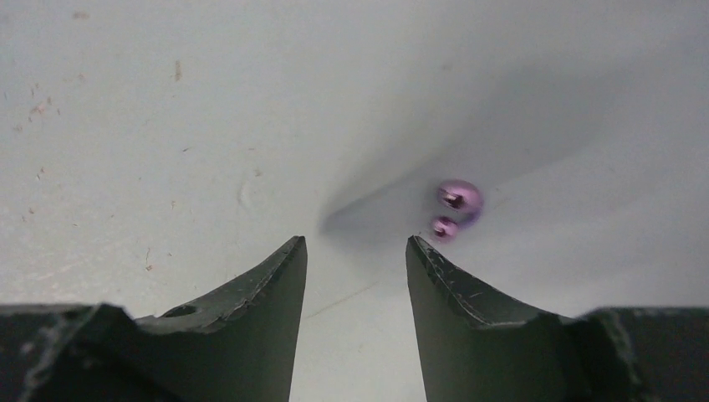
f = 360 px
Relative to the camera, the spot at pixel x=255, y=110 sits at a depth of 146 mm.
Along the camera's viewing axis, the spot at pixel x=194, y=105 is 143 mm out.
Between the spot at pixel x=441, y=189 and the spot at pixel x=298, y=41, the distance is 87 mm.
